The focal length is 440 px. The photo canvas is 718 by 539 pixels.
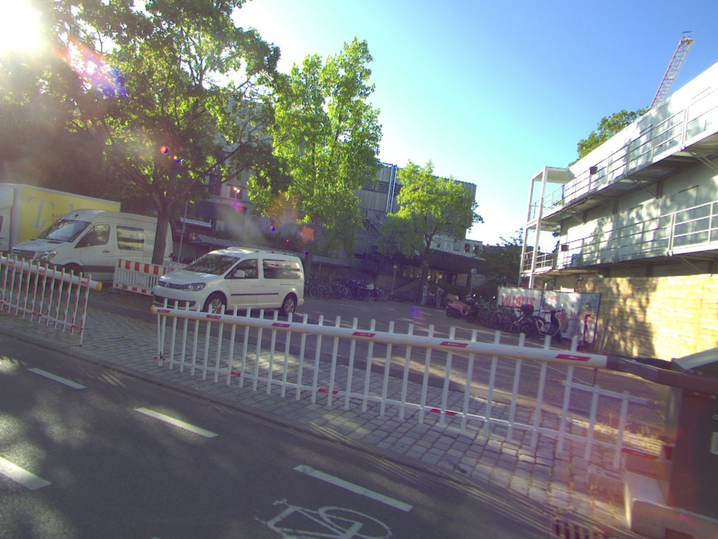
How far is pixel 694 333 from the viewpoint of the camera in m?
10.7

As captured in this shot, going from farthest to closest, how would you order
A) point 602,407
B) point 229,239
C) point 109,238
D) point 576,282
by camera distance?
point 229,239, point 576,282, point 109,238, point 602,407

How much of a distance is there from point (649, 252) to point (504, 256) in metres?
21.1

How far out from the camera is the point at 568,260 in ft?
65.3

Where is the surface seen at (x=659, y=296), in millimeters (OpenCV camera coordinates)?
(8323, 726, 12661)

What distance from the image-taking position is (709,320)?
1015 cm

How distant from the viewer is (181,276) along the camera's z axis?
35.7 ft

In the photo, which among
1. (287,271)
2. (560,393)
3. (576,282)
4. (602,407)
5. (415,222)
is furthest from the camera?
(415,222)

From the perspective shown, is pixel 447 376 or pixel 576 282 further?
pixel 576 282

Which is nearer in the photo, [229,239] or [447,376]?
[447,376]

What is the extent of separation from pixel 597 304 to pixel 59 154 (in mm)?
29278

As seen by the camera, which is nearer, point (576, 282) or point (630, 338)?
point (630, 338)

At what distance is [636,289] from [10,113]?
19.3 metres

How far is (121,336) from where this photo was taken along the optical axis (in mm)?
8119

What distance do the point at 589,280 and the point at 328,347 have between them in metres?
12.4

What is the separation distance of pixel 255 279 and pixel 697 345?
1085cm

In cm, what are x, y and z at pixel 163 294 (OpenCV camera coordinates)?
(-475, 58, 1054)

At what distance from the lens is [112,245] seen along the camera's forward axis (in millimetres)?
14544

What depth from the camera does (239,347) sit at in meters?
8.44

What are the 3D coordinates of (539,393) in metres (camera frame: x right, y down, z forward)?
(2.97, 1.98, 7.41)

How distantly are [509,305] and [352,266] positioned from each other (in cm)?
2665

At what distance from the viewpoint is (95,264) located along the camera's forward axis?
14.0m

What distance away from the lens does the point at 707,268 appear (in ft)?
41.6
